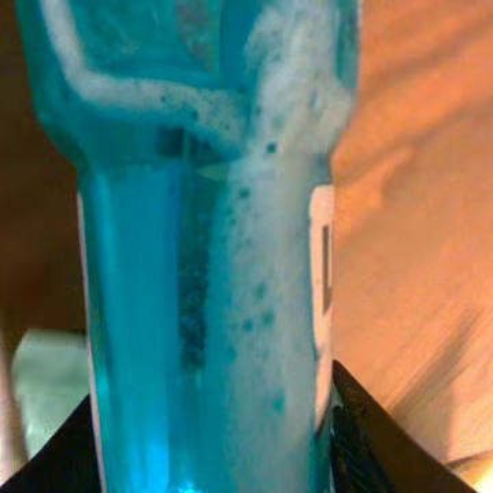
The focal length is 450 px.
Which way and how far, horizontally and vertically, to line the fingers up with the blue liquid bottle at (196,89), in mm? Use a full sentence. To point right at the blue liquid bottle at (196,89), I need to shift 2 mm left and 65 mm up.
